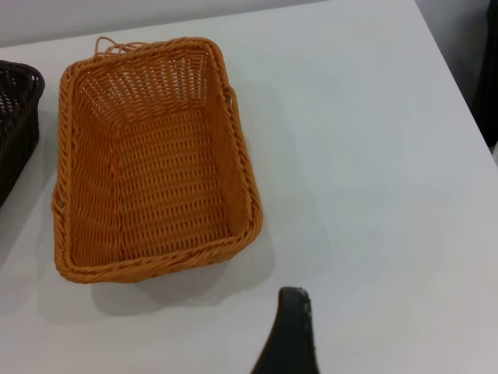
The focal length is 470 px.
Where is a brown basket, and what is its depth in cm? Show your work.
Pixel: (156, 198)
Edges: (59, 160), (249, 160)
Size in the image = 249 - 59 = 190 px
Real size ~ 18.1 cm
Distance from the camera = focal length * real size / size in the image = 470 * 18.1 / 190 = 44.8 cm
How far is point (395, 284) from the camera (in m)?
0.432
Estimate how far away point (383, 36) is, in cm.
59.4
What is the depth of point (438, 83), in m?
0.548
